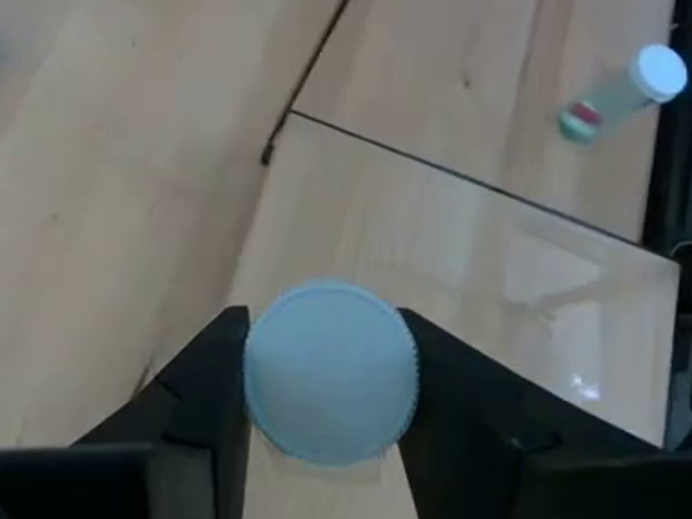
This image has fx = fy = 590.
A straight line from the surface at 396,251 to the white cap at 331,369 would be 17 centimetres long.
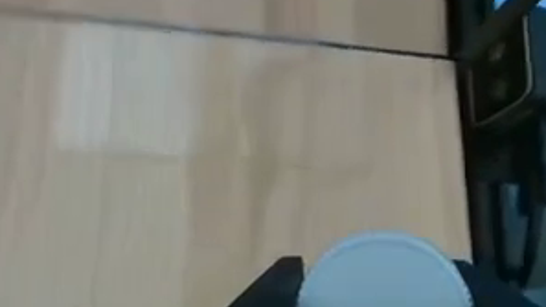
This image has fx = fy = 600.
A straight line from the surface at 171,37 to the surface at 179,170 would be 5 centimetres long.
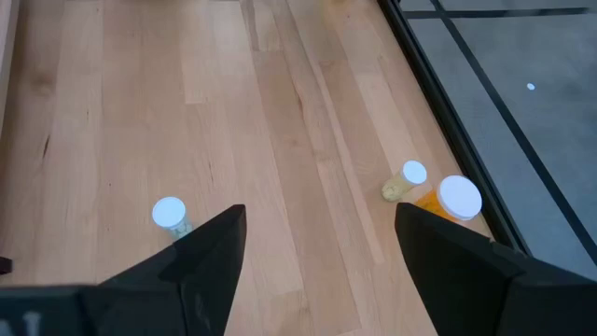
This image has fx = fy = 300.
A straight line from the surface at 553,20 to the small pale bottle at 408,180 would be 288 centimetres long.
